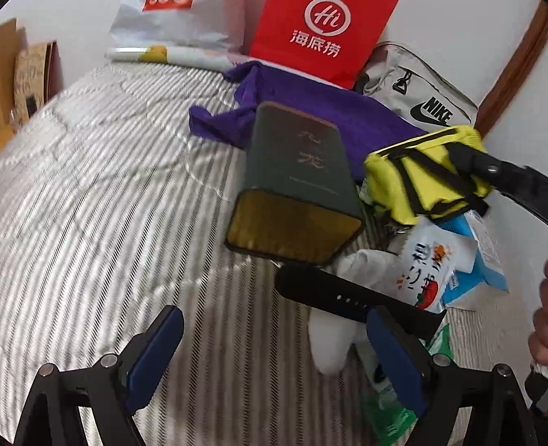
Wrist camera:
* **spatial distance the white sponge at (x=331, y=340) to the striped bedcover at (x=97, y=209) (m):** 0.18
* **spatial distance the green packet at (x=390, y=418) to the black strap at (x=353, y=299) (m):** 0.09
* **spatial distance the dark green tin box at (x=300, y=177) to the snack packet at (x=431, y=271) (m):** 0.10
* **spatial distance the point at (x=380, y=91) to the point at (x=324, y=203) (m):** 0.46
